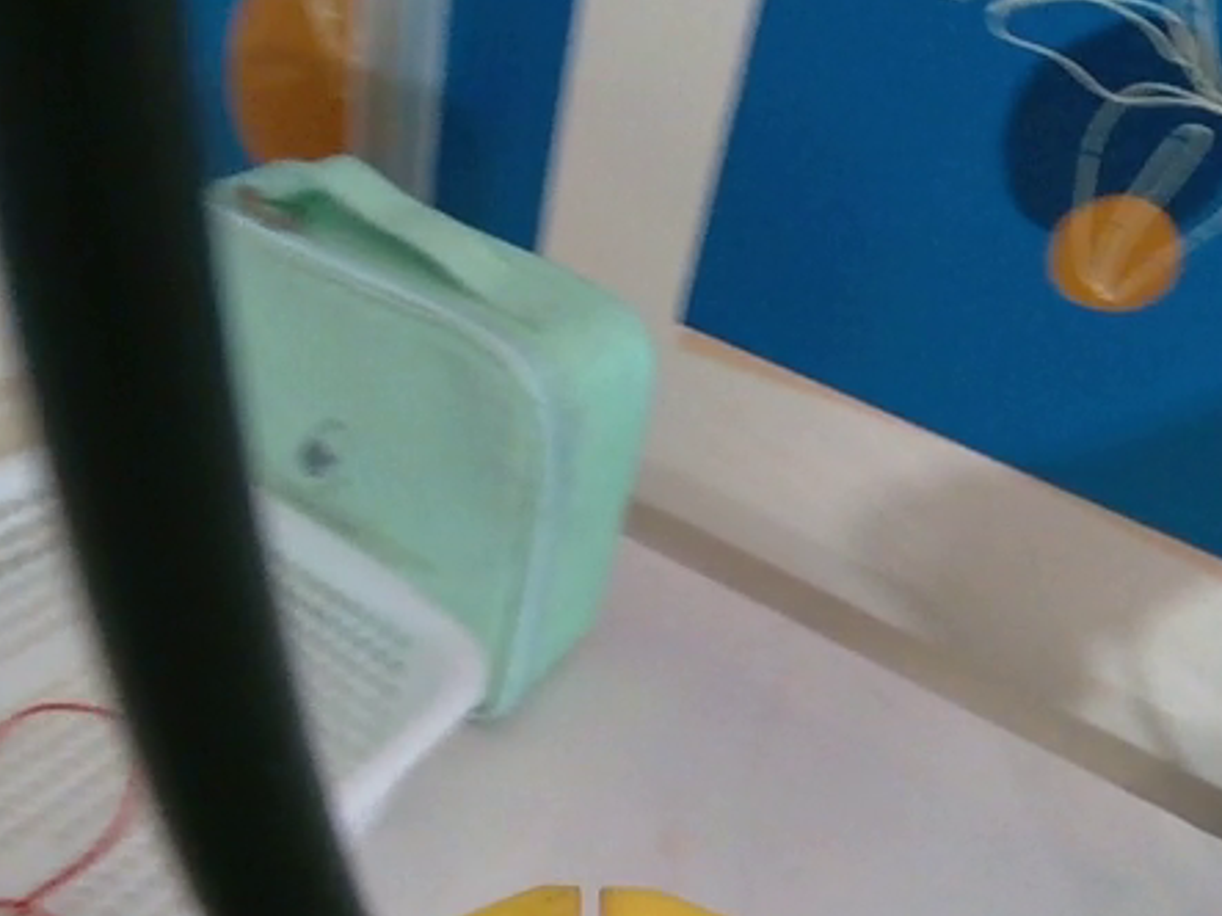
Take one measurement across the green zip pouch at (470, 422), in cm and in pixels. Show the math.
Actual span ≈ 26.5 cm
Endpoints: (232, 178), (609, 565)
Span in the image = √((609 − 232)² + (565 − 178)²) = 540 px
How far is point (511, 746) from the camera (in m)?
0.57
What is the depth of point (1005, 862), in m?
0.57
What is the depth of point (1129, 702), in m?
0.66
